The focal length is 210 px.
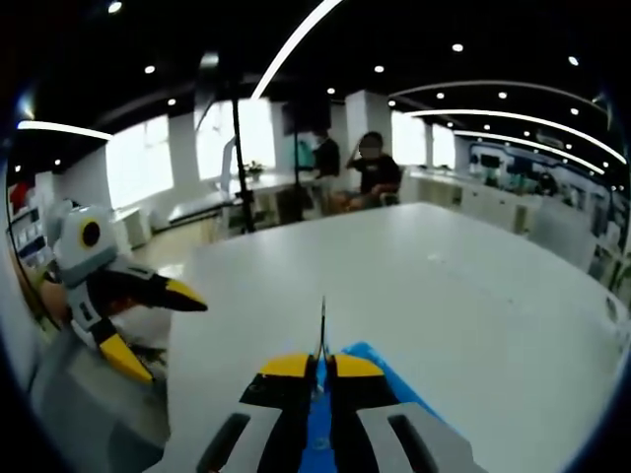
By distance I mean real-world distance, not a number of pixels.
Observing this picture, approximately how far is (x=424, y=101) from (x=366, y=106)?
1.697 meters

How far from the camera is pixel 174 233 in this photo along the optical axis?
3.201 m

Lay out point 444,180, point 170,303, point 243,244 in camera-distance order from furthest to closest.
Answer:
point 444,180 > point 243,244 > point 170,303

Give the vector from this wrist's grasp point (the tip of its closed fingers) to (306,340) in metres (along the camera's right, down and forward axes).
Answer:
(-0.022, 0.065, 0.153)

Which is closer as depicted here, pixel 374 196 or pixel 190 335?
pixel 190 335

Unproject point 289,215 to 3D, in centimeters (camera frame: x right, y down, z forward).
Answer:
(-36.0, -44.0, 249.9)

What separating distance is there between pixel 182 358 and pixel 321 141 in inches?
95.64

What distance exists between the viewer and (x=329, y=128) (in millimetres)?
1516

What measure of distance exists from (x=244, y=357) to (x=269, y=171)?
401.0 centimetres

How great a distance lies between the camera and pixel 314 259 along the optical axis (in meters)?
0.500

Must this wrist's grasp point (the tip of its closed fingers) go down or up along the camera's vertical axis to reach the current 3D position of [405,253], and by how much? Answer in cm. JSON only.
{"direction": "up", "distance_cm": 5.6}

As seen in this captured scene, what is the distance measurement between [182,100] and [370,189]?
368.9cm

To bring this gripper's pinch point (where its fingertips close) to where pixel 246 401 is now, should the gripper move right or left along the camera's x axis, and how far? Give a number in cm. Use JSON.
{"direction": "left", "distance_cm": 2.8}

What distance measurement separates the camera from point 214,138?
3.090m

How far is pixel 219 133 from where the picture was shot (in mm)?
3091

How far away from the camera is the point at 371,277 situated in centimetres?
41.7

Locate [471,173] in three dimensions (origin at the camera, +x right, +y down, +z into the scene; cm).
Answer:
(379.6, -193.0, 390.2)

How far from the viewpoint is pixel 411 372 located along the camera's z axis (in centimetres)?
21.2

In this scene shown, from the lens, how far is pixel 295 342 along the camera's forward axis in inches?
10.84

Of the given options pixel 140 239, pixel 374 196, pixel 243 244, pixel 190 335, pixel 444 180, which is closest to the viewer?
pixel 190 335

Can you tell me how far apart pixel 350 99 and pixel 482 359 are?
4.216 m

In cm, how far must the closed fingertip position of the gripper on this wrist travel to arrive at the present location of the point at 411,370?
17.0

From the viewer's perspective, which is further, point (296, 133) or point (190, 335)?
point (296, 133)

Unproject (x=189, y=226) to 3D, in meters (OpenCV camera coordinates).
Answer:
(-2.515, -0.494, 3.492)

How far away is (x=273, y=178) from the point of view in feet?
8.532

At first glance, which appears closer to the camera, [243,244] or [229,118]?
[243,244]

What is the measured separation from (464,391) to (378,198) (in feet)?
6.463
